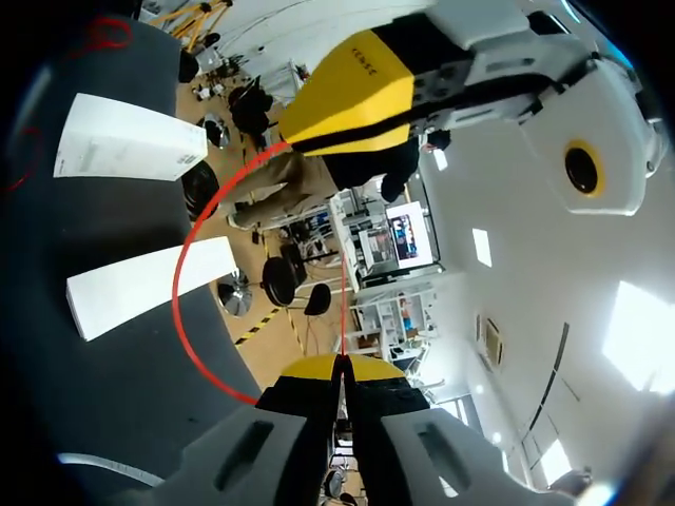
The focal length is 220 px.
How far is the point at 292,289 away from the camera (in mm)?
1464

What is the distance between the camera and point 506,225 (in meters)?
2.194

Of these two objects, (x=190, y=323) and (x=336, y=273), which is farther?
(x=336, y=273)

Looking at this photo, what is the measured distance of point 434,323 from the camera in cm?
452.3

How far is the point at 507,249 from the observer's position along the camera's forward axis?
2.291 meters

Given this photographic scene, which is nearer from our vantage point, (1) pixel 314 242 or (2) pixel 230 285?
(2) pixel 230 285

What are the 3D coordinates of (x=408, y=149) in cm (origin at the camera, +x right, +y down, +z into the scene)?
(34.6, -57.8, 104.2)

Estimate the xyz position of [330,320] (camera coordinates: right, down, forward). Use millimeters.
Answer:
(-188, 935, 3223)

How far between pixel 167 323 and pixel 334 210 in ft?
5.371

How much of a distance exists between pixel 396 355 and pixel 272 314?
13.141 ft

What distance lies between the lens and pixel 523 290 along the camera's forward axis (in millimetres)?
2012

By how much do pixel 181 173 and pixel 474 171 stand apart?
11.323 feet

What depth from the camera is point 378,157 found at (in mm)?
1091

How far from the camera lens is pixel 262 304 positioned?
1759 millimetres

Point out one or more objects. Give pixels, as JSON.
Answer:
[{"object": "tape", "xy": [176, 300]}]

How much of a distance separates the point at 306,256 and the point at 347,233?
1017 mm

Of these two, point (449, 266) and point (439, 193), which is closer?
point (439, 193)

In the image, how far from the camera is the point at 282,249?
7.559ft
